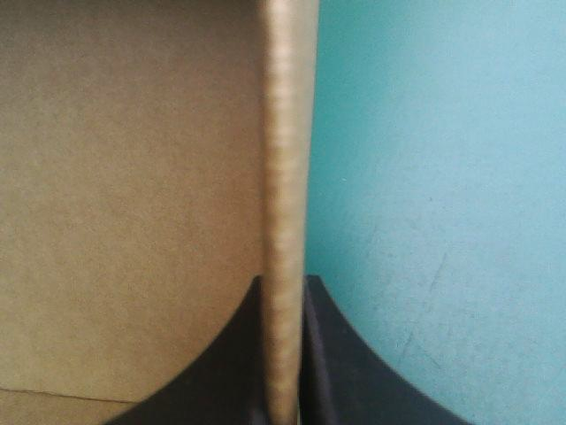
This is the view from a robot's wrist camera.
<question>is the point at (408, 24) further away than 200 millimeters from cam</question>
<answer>Yes.</answer>
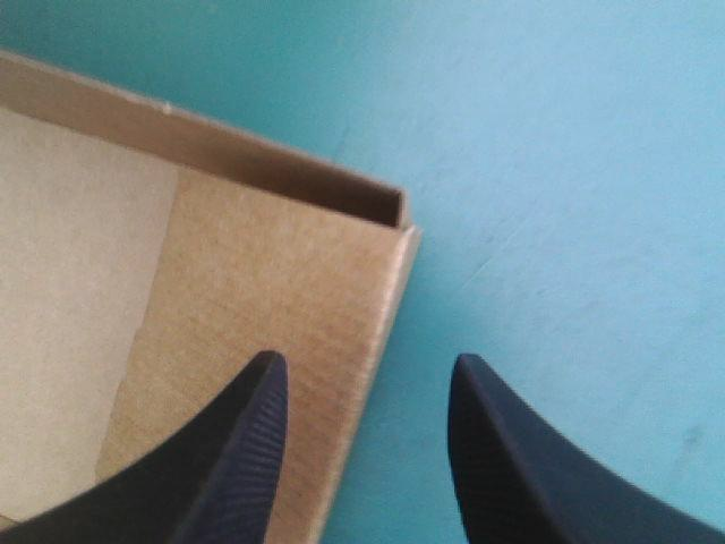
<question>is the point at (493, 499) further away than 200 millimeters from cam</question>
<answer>No.</answer>
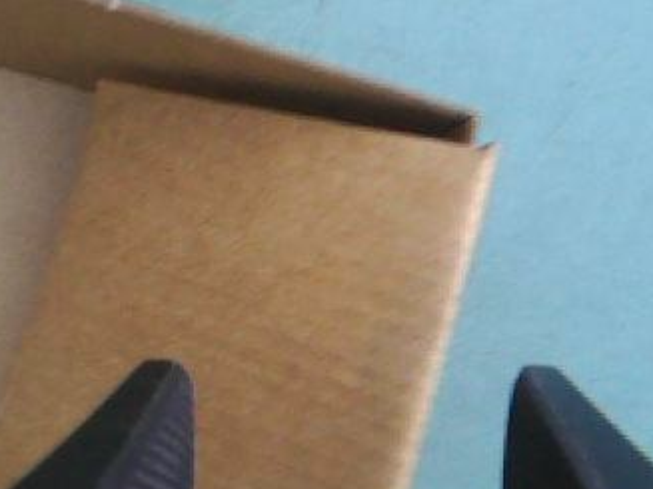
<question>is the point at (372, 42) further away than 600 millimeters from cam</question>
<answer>No.</answer>
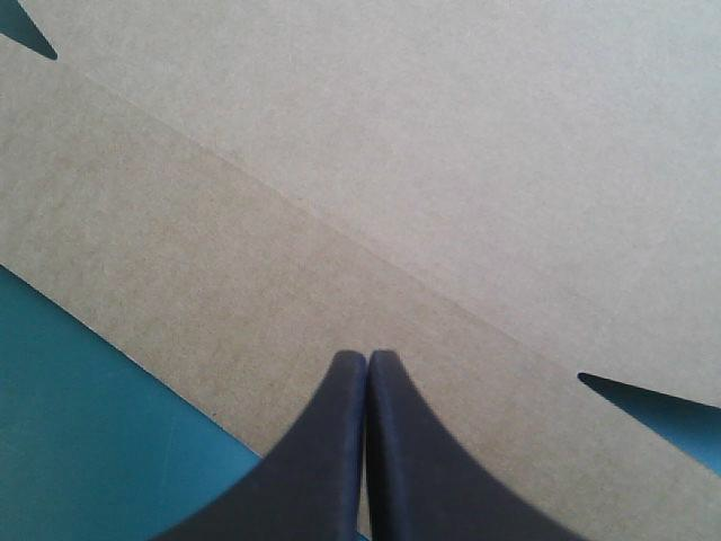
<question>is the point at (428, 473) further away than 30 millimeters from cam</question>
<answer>Yes.</answer>
